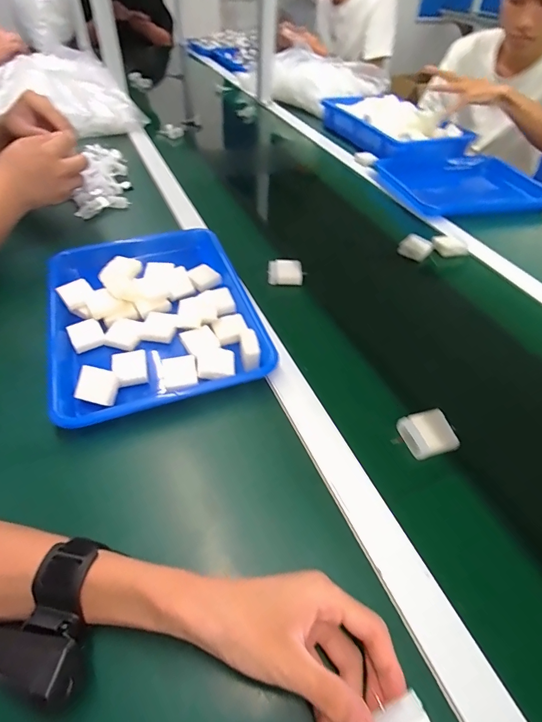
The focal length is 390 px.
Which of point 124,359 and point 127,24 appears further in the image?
point 127,24

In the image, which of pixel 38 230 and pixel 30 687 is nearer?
pixel 30 687

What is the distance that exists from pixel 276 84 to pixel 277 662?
1401mm

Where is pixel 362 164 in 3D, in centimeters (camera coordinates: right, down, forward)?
(21.3, -45.7, 91.6)

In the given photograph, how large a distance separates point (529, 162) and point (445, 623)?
1181 mm

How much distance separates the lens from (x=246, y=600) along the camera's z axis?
261 mm

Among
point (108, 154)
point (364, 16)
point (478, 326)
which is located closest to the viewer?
point (478, 326)

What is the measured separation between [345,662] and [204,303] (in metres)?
0.39

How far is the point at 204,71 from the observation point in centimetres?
166.8

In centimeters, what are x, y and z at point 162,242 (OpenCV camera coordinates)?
(-17.1, -18.7, 61.9)

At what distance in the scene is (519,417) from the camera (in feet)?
1.84

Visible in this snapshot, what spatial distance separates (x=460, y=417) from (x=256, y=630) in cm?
46.9

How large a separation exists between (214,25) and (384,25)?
1048 millimetres

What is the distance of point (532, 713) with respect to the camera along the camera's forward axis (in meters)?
0.54

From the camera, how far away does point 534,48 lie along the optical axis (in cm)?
93.9

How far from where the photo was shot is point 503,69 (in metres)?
1.02

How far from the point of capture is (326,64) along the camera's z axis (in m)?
1.20

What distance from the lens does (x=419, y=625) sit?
59.6 centimetres

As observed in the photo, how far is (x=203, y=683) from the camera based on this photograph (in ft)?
1.03

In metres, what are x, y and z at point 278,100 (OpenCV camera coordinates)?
(0.022, -0.807, 1.218)

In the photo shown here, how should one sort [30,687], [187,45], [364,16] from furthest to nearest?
[187,45] → [364,16] → [30,687]

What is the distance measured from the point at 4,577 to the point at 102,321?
0.30 m

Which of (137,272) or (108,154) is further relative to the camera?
(108,154)
